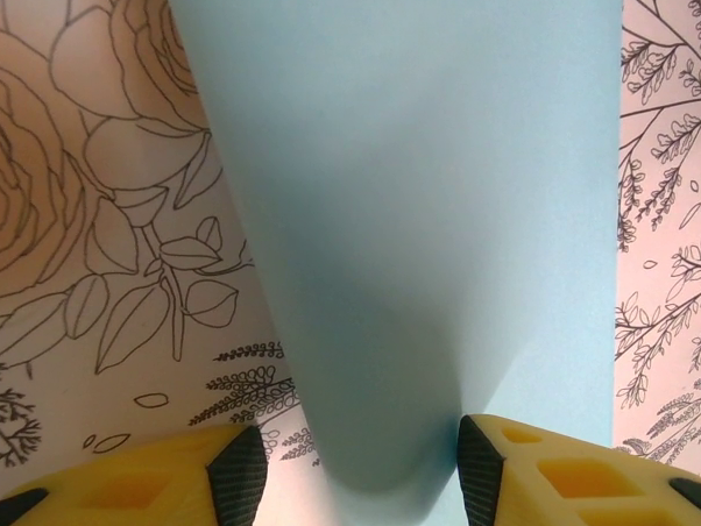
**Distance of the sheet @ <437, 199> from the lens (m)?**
0.090

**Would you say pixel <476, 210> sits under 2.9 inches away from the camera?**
no

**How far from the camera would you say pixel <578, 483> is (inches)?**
2.8

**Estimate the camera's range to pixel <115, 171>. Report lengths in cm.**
6.7

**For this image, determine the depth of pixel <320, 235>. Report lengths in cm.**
8.2

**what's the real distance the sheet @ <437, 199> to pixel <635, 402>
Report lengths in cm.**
10.9

